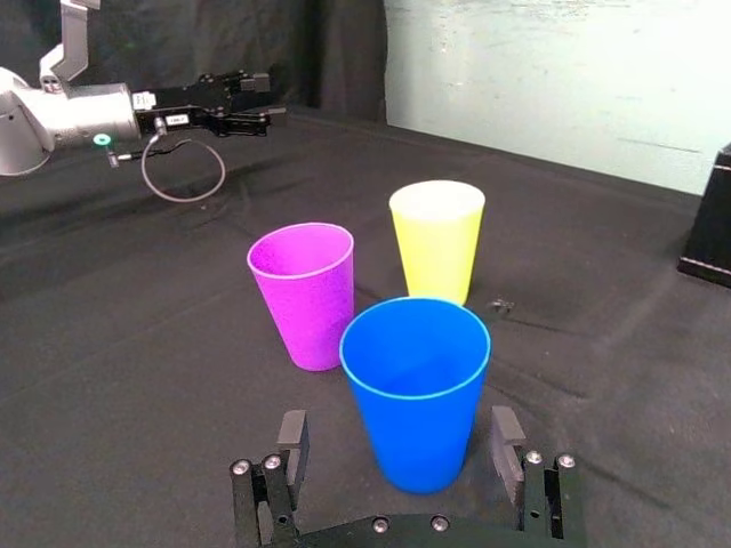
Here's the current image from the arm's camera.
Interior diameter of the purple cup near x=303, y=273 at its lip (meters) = 0.059
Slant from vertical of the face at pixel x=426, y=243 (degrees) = 7
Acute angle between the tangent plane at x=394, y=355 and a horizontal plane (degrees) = 84
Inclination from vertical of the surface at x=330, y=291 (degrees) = 7
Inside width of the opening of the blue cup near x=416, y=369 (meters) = 0.062
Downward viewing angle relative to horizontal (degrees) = 34
